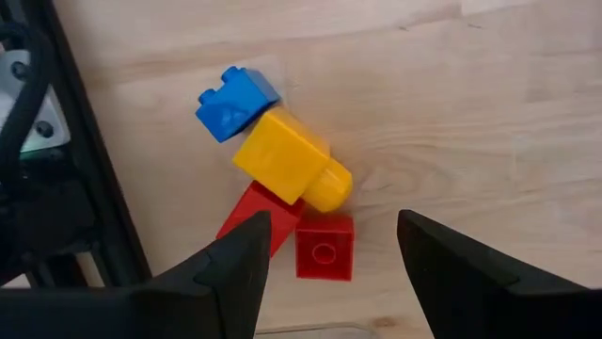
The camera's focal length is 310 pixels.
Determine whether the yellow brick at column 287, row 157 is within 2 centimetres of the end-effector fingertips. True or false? False
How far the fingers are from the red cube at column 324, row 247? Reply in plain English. The distance from the fingertips to the red cube at column 324, row 247 is 6.7 centimetres.
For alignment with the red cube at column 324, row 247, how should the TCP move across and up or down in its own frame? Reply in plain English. In the gripper's own frame, pointing the fingers straight at the red cube at column 324, row 247 calls for a shift of 0.2 centimetres to the right and 4.3 centimetres down.
